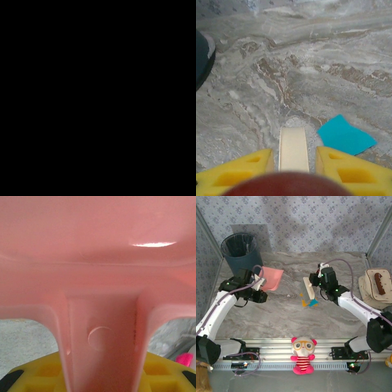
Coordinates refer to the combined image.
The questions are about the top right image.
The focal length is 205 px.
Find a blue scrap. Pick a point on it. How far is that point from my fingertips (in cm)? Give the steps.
Where the fingertips would meet: at (294, 157), depth ≈ 9.3 cm
Blue scrap: at (346, 135), depth ≈ 28.8 cm
Forward = object depth - fingertip depth = 28.8 - 9.3 = 19.5 cm
Right of the fingertips ≈ 7.5 cm
Down from the fingertips ≈ 4.2 cm
Straight-line distance = √(forward² + right² + down²) = √(19.5² + 7.5² + 4.2²) = 21.3 cm
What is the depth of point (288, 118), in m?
0.336
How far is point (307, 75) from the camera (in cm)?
36.9
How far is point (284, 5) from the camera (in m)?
0.510
